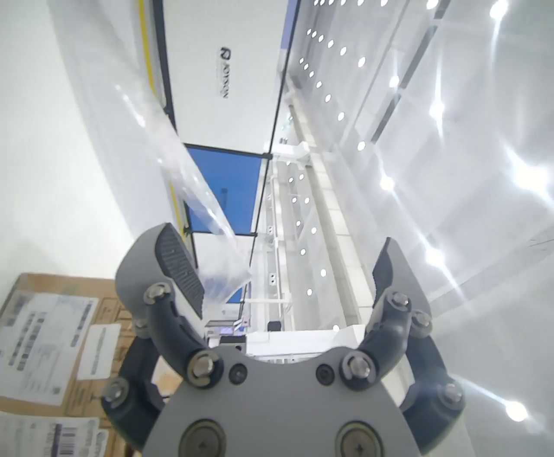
Question: In terms of distance to the camera, which is greater: the spot at (218, 143) or the spot at (451, 439)?
Answer: The spot at (451, 439) is further away.

Question: Depth to the spot at (158, 31), please. Roughly is fine.
Answer: Roughly 1.6 m from the viewpoint.

Question: Work out how far the spot at (186, 25) is from the camera's viewpoint. Roughly is fine.
Answer: I'd estimate 1.6 m.

Question: I'm checking: the spot at (231, 222) further than 6 m from the camera?
Answer: No

Question: What distance separates the spot at (217, 176) from the camera? Roughly is fine.
Answer: The depth is 2.6 m.

Question: Along the viewing direction, how far away is the spot at (223, 6)? Roughly is fine.
Answer: About 1.5 m.

Question: Not the pixel distance, the real one: how far is the spot at (451, 439) from the spot at (218, 143)? Roughly is fine.
Answer: About 7.1 m, straight-line.

